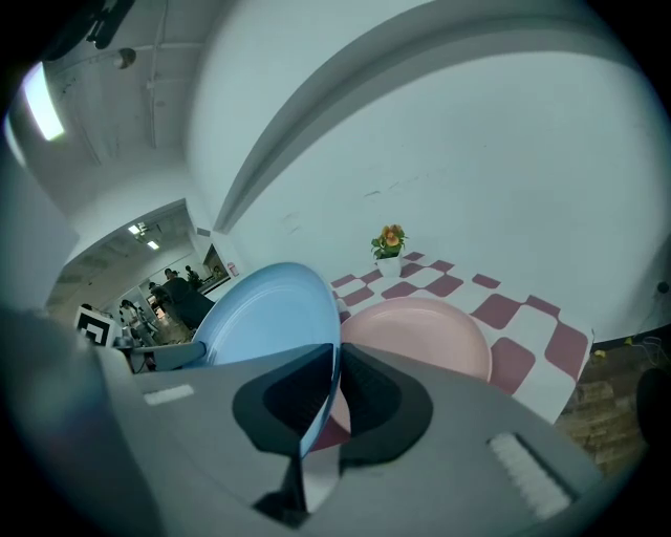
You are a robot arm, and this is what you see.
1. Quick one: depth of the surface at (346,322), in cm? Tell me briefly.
The surface at (346,322) sits 30.0cm from the camera.
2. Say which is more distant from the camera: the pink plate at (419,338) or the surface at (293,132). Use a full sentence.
Comparing the pink plate at (419,338) with the surface at (293,132), the object at greater depth is the surface at (293,132).
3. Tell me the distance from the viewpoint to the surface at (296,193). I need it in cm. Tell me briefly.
The surface at (296,193) lies at roughly 87.2cm from the camera.
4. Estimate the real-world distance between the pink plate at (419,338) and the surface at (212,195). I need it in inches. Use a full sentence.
The estimated distance from the surface at (212,195) to the pink plate at (419,338) is 79.6in.
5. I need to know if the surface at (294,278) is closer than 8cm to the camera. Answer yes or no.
no
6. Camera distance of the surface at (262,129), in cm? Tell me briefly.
The surface at (262,129) lies at roughly 57.4cm from the camera.
